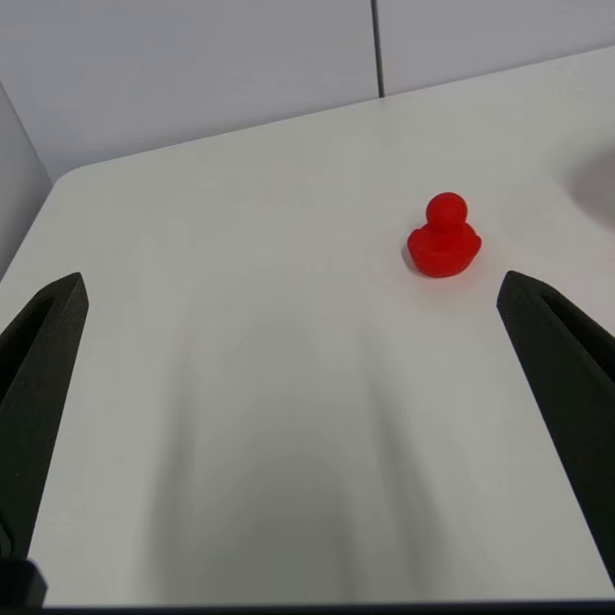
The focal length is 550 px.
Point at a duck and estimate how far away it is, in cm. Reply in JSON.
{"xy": [442, 237], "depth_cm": 34.2}
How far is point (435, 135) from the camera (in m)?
0.496
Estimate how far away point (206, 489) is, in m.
0.273
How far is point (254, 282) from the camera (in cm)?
39.3
